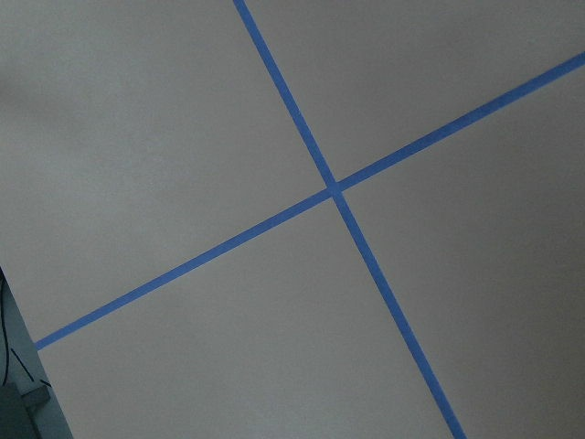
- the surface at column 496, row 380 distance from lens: 37 cm
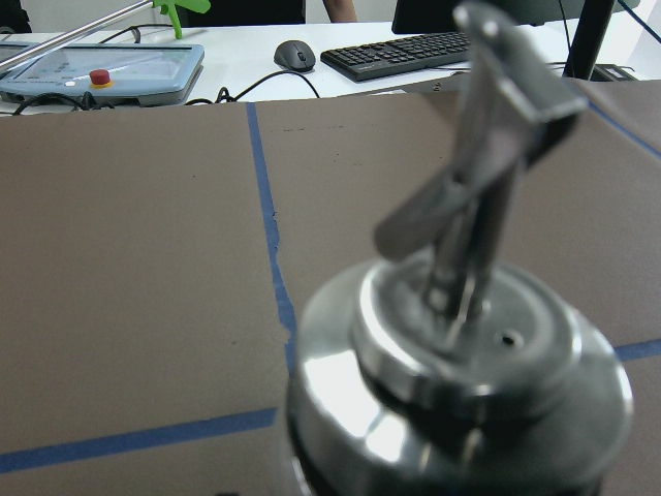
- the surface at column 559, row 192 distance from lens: 43 cm
